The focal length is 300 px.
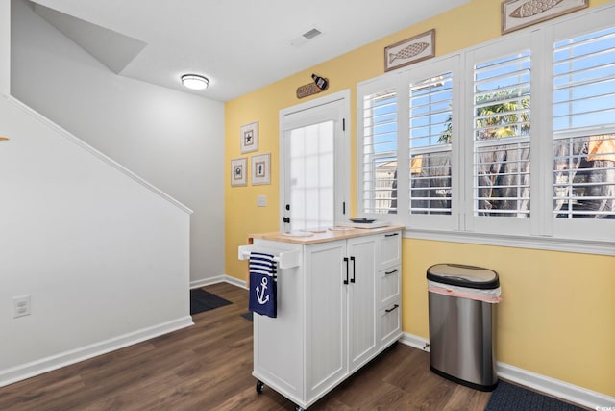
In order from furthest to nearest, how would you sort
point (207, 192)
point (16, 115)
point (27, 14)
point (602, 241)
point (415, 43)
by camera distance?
point (207, 192), point (27, 14), point (415, 43), point (16, 115), point (602, 241)

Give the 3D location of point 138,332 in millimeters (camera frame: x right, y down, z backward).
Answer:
(-1529, 1150, -2729)

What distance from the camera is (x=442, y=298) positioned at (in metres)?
2.10

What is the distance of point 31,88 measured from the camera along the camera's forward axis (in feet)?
10.1

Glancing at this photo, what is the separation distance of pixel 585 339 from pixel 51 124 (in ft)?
13.0

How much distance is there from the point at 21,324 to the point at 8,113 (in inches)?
59.1

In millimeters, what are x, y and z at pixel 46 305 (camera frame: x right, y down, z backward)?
(-1962, 752, -2264)

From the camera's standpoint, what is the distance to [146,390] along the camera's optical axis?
79.4 inches

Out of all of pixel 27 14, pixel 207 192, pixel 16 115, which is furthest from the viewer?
pixel 207 192

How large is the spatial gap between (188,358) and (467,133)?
280cm

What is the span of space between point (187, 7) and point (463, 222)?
8.87 ft

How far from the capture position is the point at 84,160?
8.02 feet

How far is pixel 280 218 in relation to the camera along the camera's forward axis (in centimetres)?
374

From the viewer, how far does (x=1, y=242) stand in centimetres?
209

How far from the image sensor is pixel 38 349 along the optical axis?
222 centimetres

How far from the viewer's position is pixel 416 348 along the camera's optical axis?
8.35 ft

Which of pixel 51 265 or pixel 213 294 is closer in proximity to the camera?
pixel 51 265

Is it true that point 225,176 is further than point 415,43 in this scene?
Yes

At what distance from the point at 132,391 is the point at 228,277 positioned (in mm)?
2565

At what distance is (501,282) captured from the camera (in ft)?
7.13

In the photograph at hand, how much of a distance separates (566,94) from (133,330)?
3768 mm

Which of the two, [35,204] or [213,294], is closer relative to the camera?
[35,204]

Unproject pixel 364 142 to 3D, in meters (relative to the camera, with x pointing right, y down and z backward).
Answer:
(0.55, -0.60, -2.87)
